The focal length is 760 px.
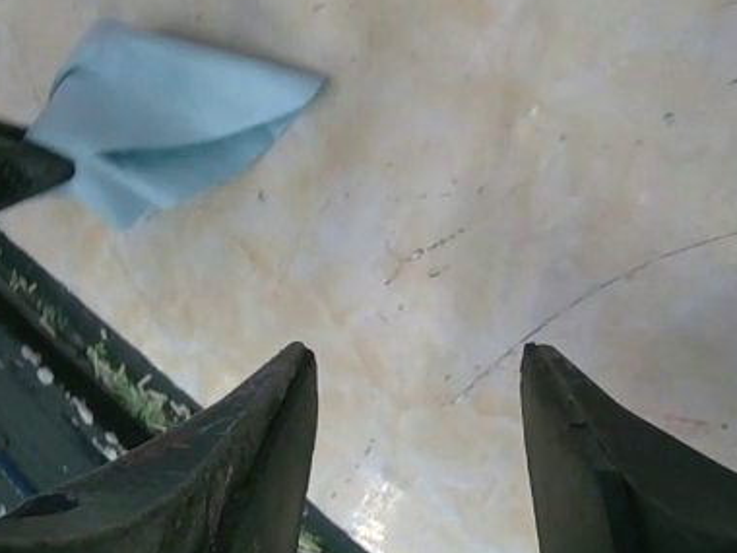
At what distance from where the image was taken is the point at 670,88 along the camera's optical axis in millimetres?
169

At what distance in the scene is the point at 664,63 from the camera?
0.170 metres

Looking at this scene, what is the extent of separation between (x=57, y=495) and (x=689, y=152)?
0.145m

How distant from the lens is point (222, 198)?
27.4 centimetres

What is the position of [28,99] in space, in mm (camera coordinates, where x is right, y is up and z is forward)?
(-152, 80, 354)

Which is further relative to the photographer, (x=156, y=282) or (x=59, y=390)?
(x=59, y=390)

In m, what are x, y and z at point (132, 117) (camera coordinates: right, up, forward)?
(-0.078, 0.053, 0.261)

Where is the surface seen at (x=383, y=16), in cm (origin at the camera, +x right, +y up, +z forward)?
(0.4, 7.6, 22.1)

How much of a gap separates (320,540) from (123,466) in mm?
204

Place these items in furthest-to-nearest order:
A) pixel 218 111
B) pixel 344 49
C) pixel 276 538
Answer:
pixel 218 111 → pixel 344 49 → pixel 276 538

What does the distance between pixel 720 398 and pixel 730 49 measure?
7.9 centimetres

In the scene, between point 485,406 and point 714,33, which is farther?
point 485,406

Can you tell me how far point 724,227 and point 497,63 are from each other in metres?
0.073

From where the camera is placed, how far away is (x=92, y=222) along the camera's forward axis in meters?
0.328

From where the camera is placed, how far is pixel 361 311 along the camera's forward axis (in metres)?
0.236

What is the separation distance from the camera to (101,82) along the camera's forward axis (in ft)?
0.870

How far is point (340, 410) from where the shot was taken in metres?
0.246

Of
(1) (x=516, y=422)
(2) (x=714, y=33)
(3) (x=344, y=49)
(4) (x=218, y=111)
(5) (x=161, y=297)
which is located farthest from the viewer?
(5) (x=161, y=297)

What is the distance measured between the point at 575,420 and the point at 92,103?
0.707 feet

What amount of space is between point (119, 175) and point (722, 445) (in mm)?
202

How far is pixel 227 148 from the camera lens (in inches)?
10.17

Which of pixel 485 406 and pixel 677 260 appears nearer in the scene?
pixel 677 260

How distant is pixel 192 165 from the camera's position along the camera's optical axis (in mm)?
261
